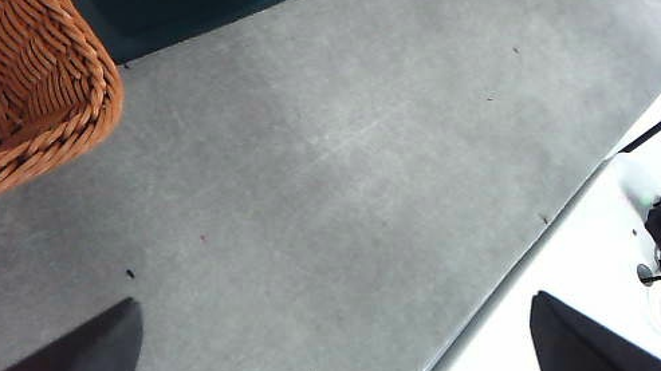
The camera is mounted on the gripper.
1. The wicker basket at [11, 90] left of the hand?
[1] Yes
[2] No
1
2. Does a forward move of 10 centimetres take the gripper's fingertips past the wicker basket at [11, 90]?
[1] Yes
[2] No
2
